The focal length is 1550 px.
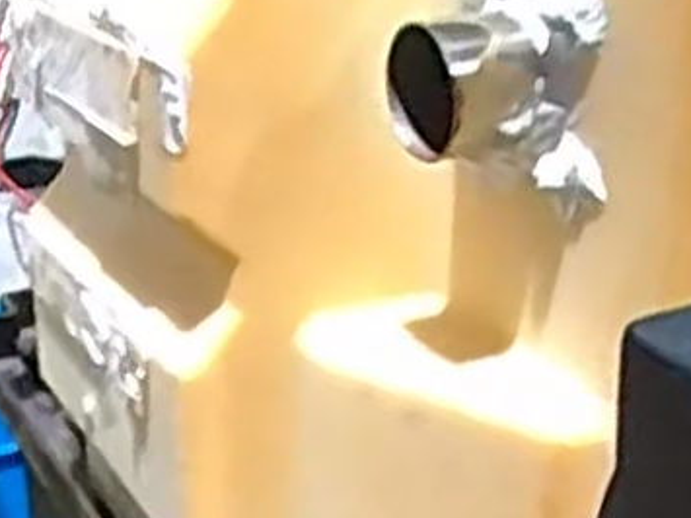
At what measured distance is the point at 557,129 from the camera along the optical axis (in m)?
0.345

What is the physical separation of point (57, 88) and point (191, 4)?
87 millimetres

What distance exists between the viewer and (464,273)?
1.304 feet

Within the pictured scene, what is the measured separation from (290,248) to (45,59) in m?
0.105

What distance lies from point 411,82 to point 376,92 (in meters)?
0.023

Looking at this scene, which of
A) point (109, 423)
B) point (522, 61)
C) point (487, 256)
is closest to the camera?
point (522, 61)

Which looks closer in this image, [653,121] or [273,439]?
[653,121]

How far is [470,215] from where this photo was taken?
15.21 inches

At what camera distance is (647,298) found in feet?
1.289

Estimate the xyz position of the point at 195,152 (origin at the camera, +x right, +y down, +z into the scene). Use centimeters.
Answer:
(-3.6, -2.5, 37.0)

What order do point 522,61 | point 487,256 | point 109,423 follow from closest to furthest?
1. point 522,61
2. point 487,256
3. point 109,423

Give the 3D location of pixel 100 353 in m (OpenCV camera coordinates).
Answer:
(-0.071, 0.027, 0.446)

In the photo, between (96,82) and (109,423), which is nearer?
(96,82)

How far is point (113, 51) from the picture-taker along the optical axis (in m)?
0.384

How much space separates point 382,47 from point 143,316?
0.099m

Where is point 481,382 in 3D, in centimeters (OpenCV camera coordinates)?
(3.2, 2.9, 36.9)

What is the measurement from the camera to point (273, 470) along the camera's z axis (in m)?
0.409

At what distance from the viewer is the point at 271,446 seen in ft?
1.333

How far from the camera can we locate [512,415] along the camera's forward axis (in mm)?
359

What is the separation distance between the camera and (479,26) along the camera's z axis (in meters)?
0.347

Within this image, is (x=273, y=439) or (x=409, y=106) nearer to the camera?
(x=409, y=106)

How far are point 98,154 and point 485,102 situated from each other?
0.121 metres

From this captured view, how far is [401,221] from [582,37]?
7.9cm
